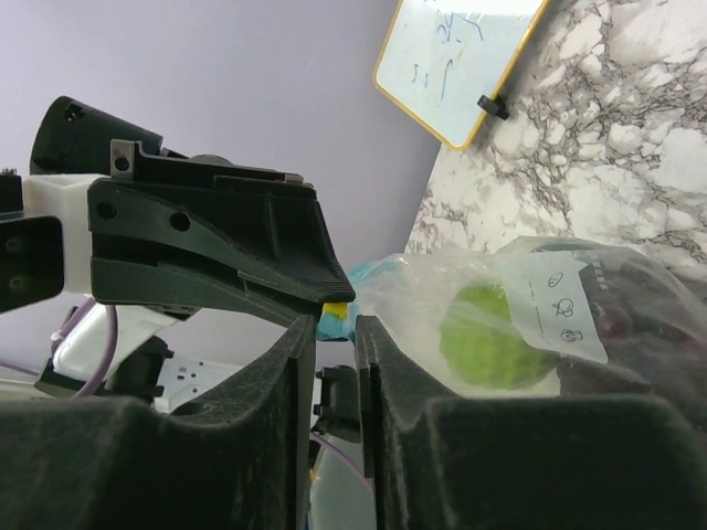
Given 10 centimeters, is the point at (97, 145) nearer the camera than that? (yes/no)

No

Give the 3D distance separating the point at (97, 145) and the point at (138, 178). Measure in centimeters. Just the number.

7.1

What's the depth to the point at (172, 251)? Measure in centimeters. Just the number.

19.1

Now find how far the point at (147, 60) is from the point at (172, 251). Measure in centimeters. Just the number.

58.1

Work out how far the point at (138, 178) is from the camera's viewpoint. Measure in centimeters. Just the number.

20.5

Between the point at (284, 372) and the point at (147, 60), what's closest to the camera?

point at (284, 372)

